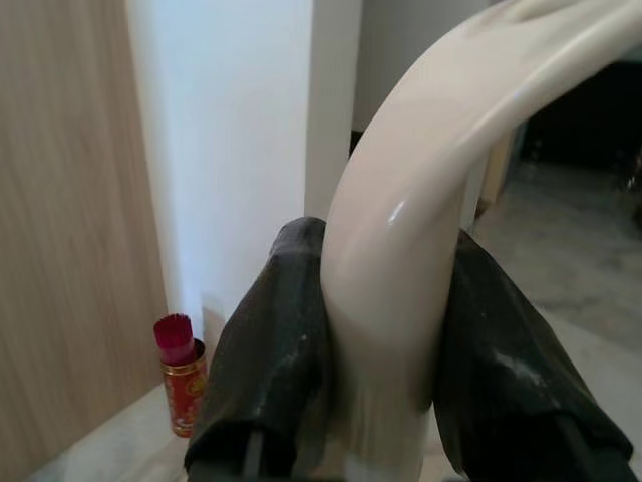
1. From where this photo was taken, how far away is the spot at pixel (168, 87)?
about 776 millimetres
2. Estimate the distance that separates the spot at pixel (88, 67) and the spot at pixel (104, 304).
about 485 millimetres
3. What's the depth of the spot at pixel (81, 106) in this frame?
about 784 millimetres
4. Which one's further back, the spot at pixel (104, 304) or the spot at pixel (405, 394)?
the spot at pixel (104, 304)
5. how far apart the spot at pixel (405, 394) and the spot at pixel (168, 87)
about 834 millimetres
